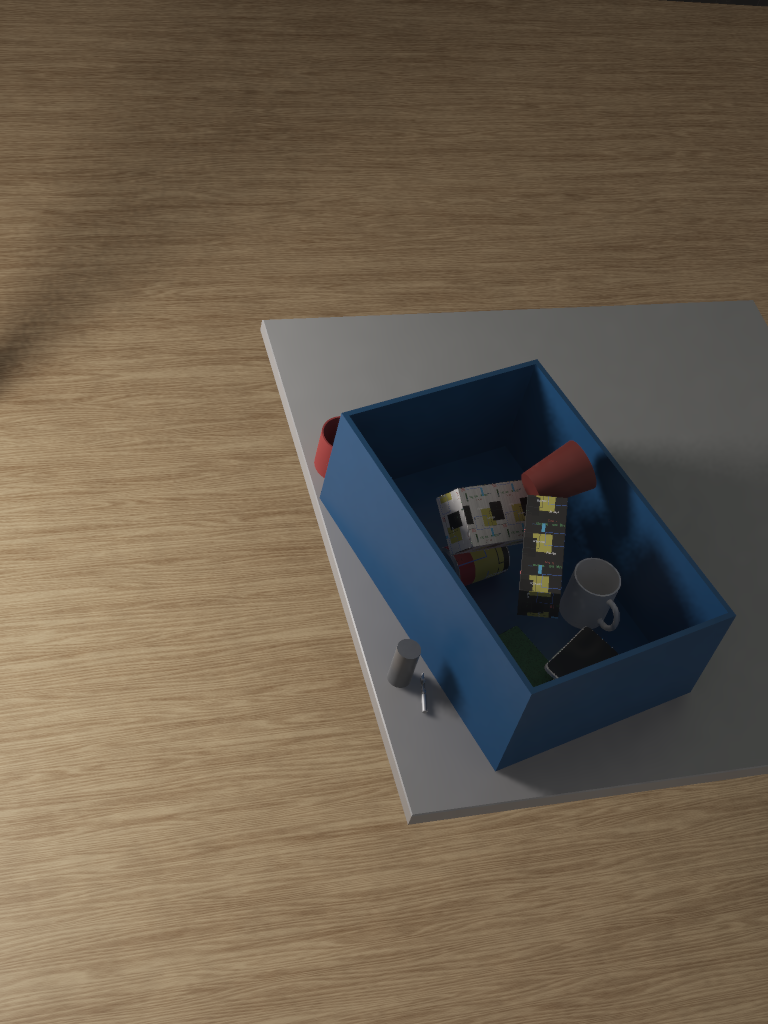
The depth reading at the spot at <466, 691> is 2.63 m.
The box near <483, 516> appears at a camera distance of 2.74 m.
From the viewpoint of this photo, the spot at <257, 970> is 3.19 m away.
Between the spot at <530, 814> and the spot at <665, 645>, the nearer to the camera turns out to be the spot at <665, 645>.
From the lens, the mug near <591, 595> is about 2.77 m away.
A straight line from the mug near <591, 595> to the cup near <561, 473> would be 0.21 m long.
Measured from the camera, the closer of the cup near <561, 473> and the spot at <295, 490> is the cup near <561, 473>.
